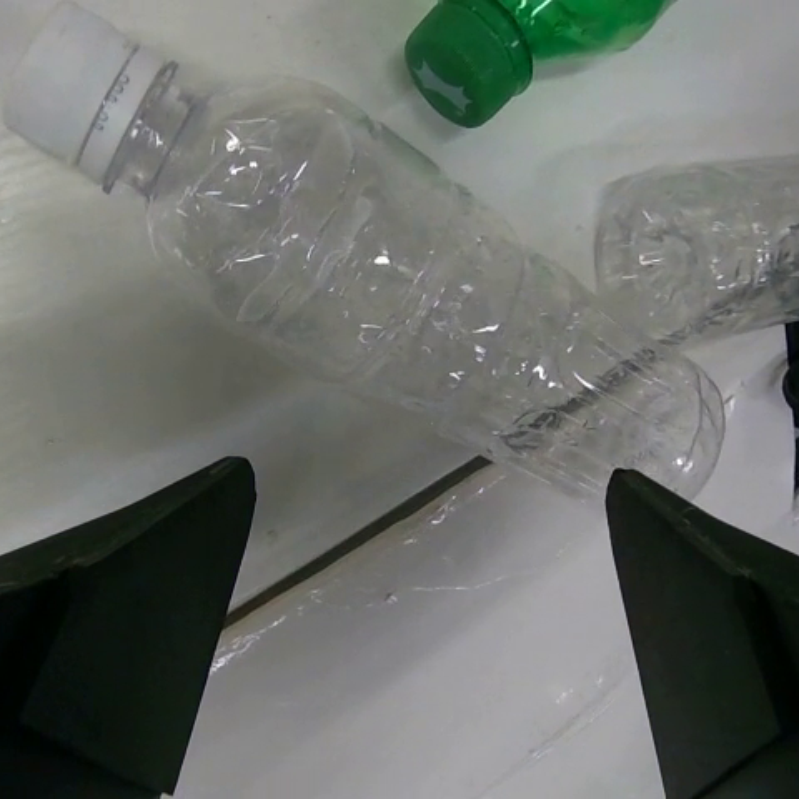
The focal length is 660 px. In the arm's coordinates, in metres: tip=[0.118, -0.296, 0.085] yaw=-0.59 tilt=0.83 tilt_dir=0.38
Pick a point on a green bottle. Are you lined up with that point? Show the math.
Green bottle: at (473, 50)
Going straight down, the gripper lands at: (315, 412)
Error right in the picture: about 0.034 m
Error up in the picture: about 0.102 m
Picture right, in the arm's axes = (cos(yaw), sin(yaw)) = (cos(-0.59), sin(-0.59)) = (0.831, -0.556)
Picture up, in the arm's axes = (-sin(yaw), cos(yaw)) = (0.556, 0.831)
Move = error right * picture right + error up * picture up = 0.034 * (0.831, -0.556) + 0.102 * (0.556, 0.831) = (0.085, 0.066) m
Target = tip + move = (0.118, -0.296) + (0.085, 0.066) = (0.203, -0.230) m
Length of the move = sqrt(0.085^2 + 0.066^2) = 0.108 m
Lined up (within 0.02 m)? 0.108 >= 0.02, so no
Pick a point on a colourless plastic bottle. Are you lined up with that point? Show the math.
Colourless plastic bottle: at (325, 237)
Going straight down, the gripper lands at: (315, 412)
Error right in the picture: about 0.001 m
Error up in the picture: about 0.055 m
Picture right, in the arm's axes = (cos(yaw), sin(yaw)) = (cos(-0.59), sin(-0.59)) = (0.831, -0.556)
Picture up, in the arm's axes = (-sin(yaw), cos(yaw)) = (0.556, 0.831)
Move = error right * picture right + error up * picture up = 0.001 * (0.831, -0.556) + 0.055 * (0.556, 0.831) = (0.031, 0.045) m
Target = tip + move = (0.118, -0.296) + (0.031, 0.045) = (0.149, -0.251) m
Length of the move = sqrt(0.031^2 + 0.045^2) = 0.055 m
Lined up (within 0.02 m)? 0.055 >= 0.02, so no
